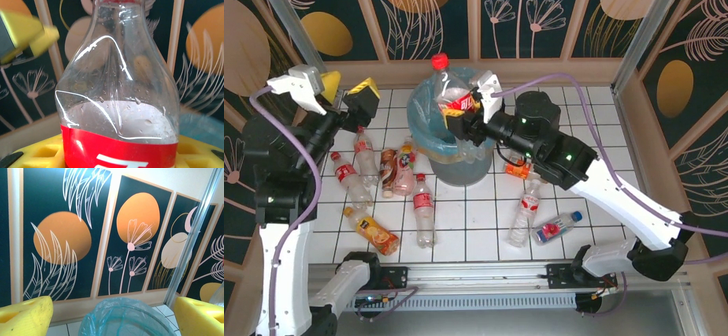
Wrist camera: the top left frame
Prompt: For this image, determine the depth of the surface at [205, 118]. Give it in cm.
Response: 60 cm

Prompt: Let me know whether the surface at [205, 76] is farther from the camera than 30 cm.
Response: Yep

Prompt: If I'm looking through this camera, how far away is the surface at [24, 83]? Give it in cm.
Response: 57 cm

Prompt: The surface at [12, 139] and the surface at [206, 59]: distance? Give it in cm.
Response: 88 cm

Prompt: Estimate the distance from the camera to the surface at [51, 152]. Give it in cm.
Response: 7 cm

